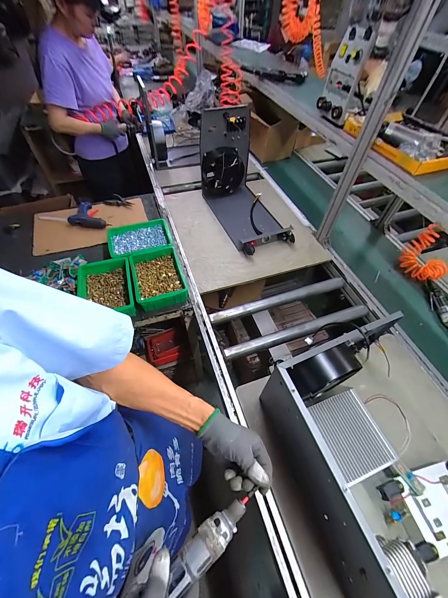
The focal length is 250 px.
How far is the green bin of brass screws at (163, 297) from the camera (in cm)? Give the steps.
Edges: (148, 250), (163, 309)
True span across the line of sight ≈ 23.2 cm
Span in pixels = √((163 - 148)² + (309 - 250)²) = 61 px
Distance from the camera = focal length × true span / span in pixels = 250 × 23.2 / 61 = 95.1 cm
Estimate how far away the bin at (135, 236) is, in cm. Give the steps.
Edges: (107, 244), (169, 232)
True span across the line of sight ≈ 26.6 cm
Span in pixels = √((169 - 107)² + (244 - 232)²) = 63 px
Distance from the camera = focal length × true span / span in pixels = 250 × 26.6 / 63 = 105.6 cm
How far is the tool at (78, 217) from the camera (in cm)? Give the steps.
Edges: (39, 215), (106, 227)
True span across the line of sight ≈ 31.7 cm
Span in pixels = √((106 - 39)² + (227 - 215)²) = 68 px
Distance from the camera = focal length × true span / span in pixels = 250 × 31.7 / 68 = 116.5 cm
